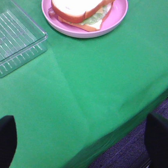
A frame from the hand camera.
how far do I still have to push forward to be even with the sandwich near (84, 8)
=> The approach depth from the fingertips to the sandwich near (84, 8) is about 36.0 centimeters.
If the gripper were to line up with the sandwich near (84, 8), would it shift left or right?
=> With respect to the fingers, the sandwich near (84, 8) is located on the right.
